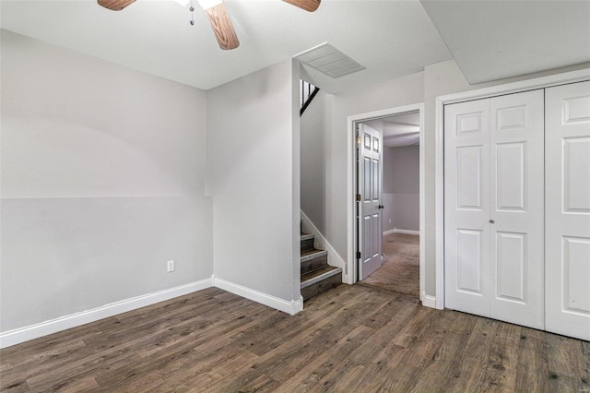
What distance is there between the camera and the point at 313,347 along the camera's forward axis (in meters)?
2.23

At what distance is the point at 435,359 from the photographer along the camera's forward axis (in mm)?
2041

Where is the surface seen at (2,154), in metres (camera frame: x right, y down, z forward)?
(-2.43, -0.35, 2.30)

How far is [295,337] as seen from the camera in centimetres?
238

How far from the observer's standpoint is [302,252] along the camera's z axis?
3.82 meters

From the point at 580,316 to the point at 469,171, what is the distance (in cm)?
146

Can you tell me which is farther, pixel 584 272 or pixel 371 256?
pixel 371 256

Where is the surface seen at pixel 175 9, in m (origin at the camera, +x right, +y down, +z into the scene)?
(-0.89, -1.39, 2.05)

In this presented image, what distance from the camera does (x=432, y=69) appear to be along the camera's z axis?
2895 millimetres

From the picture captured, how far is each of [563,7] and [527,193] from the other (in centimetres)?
151

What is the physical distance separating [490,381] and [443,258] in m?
1.28

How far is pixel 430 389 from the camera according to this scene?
67.9 inches

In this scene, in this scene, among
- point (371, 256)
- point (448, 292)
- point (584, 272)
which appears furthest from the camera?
point (371, 256)

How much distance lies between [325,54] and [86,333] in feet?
11.2

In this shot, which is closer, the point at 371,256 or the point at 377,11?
the point at 377,11

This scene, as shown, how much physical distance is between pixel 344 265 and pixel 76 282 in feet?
9.76

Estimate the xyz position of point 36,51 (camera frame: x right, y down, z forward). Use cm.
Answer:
(-230, -129, 246)

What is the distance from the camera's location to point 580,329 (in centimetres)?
226

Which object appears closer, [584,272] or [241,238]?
[584,272]

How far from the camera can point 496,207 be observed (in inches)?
104

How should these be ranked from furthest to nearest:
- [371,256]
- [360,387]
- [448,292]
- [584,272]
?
[371,256] → [448,292] → [584,272] → [360,387]

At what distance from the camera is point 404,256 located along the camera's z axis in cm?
525

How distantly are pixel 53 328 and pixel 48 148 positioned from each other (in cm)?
162
